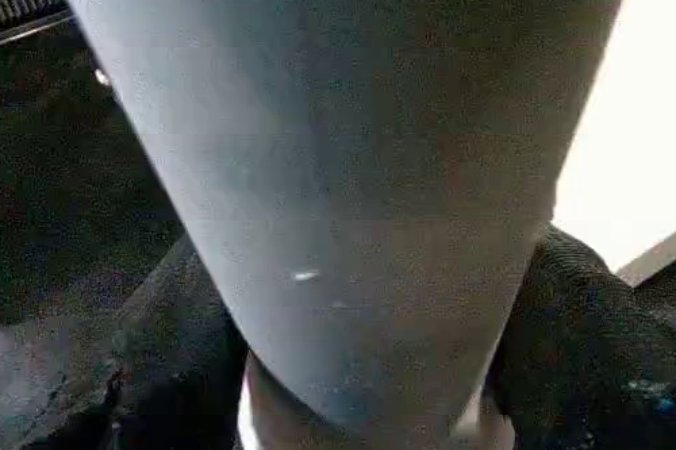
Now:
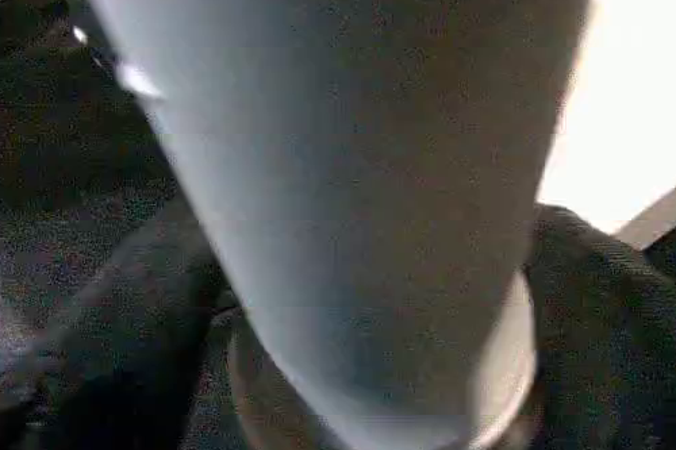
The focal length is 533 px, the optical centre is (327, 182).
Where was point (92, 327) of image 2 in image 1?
on the gripper
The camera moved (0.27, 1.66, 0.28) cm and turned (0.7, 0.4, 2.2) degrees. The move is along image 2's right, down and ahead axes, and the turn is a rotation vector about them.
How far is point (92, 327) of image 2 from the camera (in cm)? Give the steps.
Same point in image 1: it moves with the camera, so can't triangulate
Estimated depth ≈ 6.8 cm
